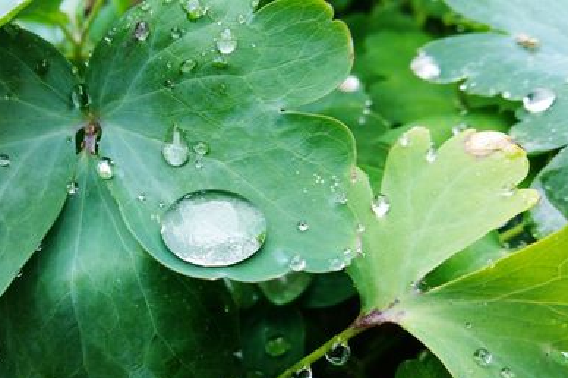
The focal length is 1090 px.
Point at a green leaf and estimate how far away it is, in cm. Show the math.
Position in the image: (434, 208)
Endpoints: (353, 279), (510, 139)
Size in the image = √((510 − 353)² + (279 − 139)²) = 210 px
True size ≈ 2.0 cm
Depth = focal length × true size / size in the image = 1090 × 2.0 / 210 = 10.4 cm
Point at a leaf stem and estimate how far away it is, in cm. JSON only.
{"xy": [311, 358], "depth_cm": 10.6}
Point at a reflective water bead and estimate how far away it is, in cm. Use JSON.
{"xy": [214, 229], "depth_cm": 9.8}
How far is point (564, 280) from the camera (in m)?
0.10
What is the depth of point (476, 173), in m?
0.10
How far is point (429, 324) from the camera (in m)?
0.10
